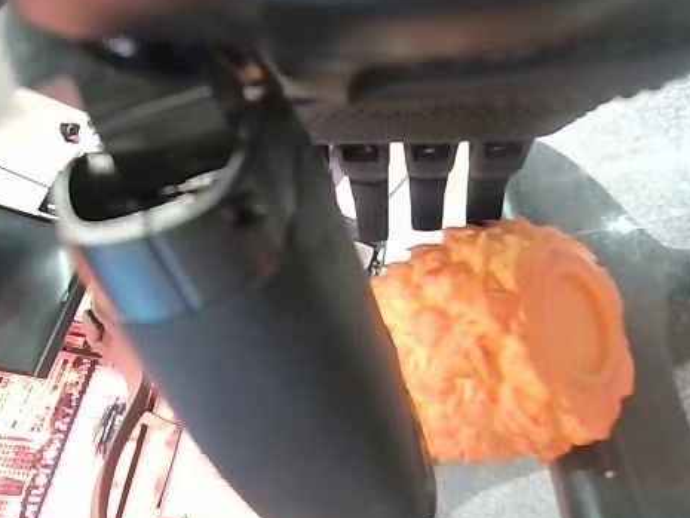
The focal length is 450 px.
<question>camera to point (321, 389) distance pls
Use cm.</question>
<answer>6.4 cm</answer>
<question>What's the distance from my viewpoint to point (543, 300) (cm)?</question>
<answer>12.2 cm</answer>
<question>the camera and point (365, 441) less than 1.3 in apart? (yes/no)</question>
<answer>no</answer>
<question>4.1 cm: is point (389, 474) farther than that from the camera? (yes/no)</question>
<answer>yes</answer>
